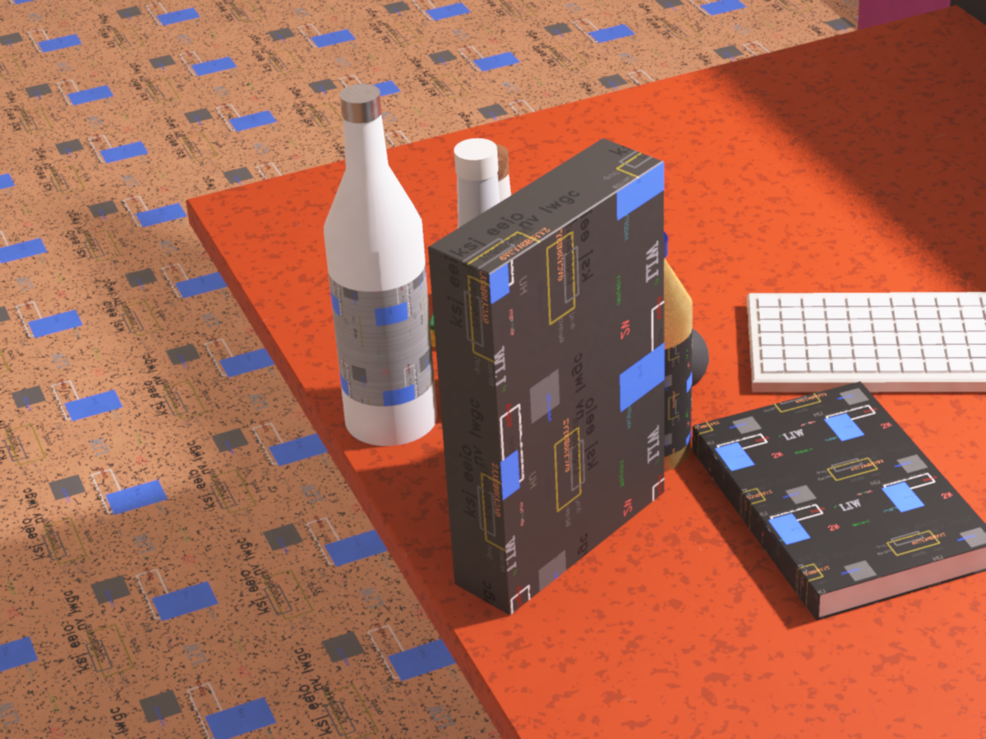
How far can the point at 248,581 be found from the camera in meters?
2.681

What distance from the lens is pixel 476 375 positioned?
141.7 cm

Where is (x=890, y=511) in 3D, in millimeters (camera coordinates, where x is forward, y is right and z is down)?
(1565, 296, 105)

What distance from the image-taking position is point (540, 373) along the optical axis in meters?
1.442

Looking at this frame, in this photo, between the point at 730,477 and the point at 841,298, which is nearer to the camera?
the point at 730,477

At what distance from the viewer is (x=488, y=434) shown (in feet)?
4.725

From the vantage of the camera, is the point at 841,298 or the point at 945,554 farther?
the point at 841,298

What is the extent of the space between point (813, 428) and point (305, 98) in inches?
87.52

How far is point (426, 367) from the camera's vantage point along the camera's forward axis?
1.680 metres

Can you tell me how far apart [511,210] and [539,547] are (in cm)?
26.0

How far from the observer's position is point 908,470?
160.3 centimetres

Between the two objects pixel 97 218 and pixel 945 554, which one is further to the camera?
pixel 97 218

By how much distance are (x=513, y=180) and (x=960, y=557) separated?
0.678 m

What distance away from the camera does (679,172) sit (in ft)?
6.661

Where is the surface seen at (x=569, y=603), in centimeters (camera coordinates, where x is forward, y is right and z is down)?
(153.7, 5.6, 17.1)

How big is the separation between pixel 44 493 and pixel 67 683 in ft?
1.255

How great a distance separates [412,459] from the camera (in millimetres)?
1685
